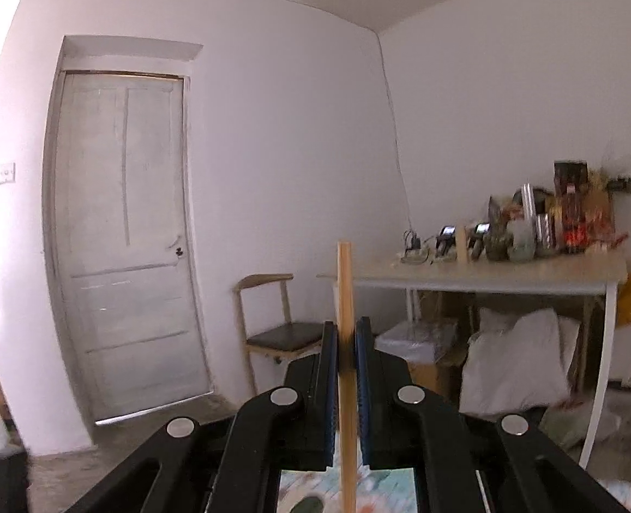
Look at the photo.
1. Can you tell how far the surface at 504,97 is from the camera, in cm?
About 184.6 cm
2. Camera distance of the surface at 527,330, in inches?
About 49.5 in
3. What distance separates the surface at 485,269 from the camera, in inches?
About 42.5 in
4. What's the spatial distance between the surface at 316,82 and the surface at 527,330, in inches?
About 83.4 in
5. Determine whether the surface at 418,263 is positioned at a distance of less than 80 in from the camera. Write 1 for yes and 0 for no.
1
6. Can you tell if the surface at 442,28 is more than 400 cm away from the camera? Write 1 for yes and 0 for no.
0
